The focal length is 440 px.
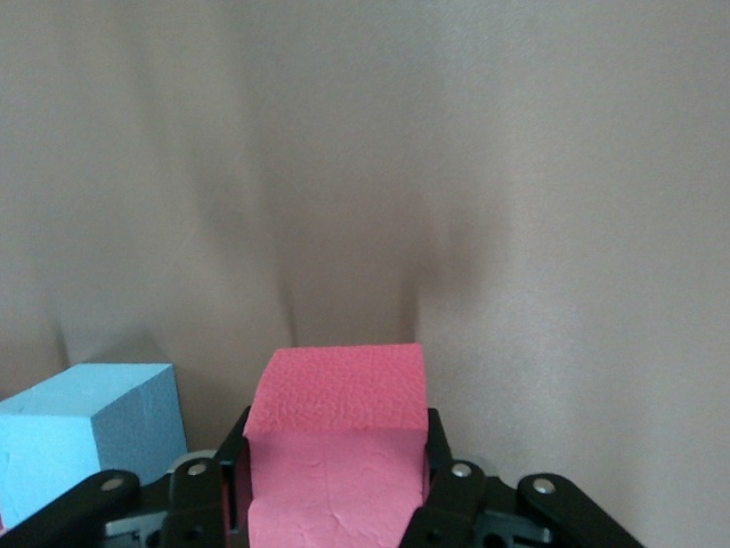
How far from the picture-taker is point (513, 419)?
0.21m

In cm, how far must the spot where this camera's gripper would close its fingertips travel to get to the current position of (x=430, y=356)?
7.0

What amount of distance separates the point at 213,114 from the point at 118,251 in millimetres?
91

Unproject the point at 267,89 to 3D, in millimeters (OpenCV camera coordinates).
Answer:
(-47, -87, 203)

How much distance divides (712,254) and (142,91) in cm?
26.9

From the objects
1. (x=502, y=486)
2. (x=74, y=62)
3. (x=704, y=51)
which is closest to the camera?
(x=502, y=486)

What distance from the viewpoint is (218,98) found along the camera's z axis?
208 millimetres

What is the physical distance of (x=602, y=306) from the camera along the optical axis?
0.646 feet

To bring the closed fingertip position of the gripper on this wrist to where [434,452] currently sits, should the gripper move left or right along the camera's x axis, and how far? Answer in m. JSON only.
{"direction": "right", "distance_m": 0.029}

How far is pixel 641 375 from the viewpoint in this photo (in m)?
0.20

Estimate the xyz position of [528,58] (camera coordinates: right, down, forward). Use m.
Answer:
(0.066, -0.091, 0.181)

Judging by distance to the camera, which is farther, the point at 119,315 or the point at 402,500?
the point at 119,315

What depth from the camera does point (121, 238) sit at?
23.2 centimetres

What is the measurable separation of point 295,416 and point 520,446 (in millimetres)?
135

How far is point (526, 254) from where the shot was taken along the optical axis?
198mm

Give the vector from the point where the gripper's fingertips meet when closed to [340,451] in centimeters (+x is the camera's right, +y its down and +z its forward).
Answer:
(0.2, -1.1, -3.4)

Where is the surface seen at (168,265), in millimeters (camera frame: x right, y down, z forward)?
(-105, -7, 231)

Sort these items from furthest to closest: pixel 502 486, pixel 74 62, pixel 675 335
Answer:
pixel 74 62 → pixel 675 335 → pixel 502 486

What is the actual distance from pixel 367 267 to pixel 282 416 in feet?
0.31

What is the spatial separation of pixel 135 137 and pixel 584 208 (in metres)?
0.21

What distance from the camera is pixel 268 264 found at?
0.22 m

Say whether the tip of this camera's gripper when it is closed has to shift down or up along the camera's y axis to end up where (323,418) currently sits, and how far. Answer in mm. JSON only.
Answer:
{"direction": "up", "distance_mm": 20}

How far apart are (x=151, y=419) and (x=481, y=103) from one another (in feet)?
0.72

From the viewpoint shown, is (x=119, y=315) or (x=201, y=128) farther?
(x=119, y=315)

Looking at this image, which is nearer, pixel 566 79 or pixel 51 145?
pixel 566 79

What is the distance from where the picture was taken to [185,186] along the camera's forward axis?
22.0 centimetres

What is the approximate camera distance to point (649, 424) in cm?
20.5
